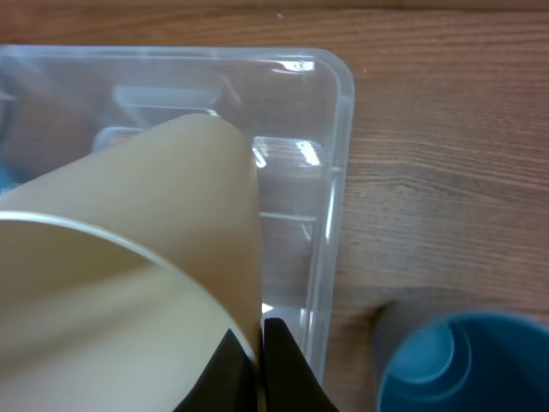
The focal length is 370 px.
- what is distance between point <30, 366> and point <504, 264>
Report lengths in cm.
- Just about 33.2 centimeters.
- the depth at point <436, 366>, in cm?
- 29.9 centimeters.
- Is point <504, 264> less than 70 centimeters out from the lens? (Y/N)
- Y.
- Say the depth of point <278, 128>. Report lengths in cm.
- It's about 33.4 centimeters away.
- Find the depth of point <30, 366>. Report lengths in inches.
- Close to 4.5 inches.
